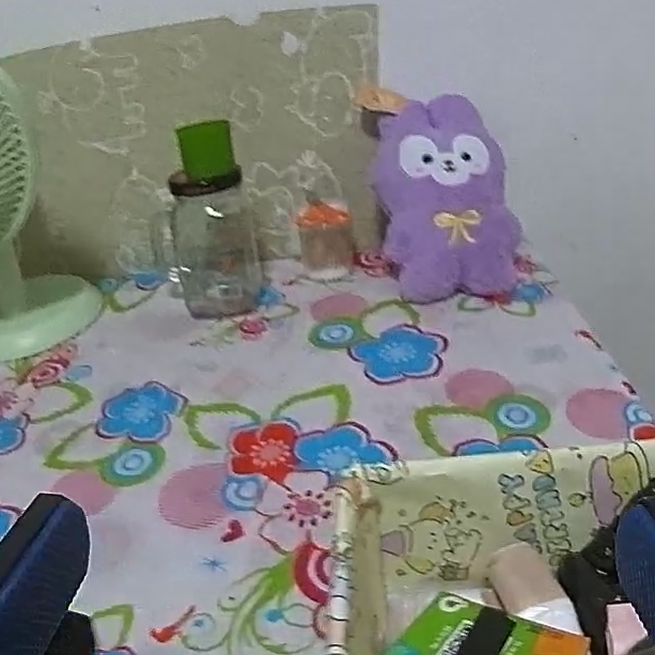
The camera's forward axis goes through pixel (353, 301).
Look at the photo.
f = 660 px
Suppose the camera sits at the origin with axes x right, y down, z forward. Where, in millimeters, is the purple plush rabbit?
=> (99, -81, 626)
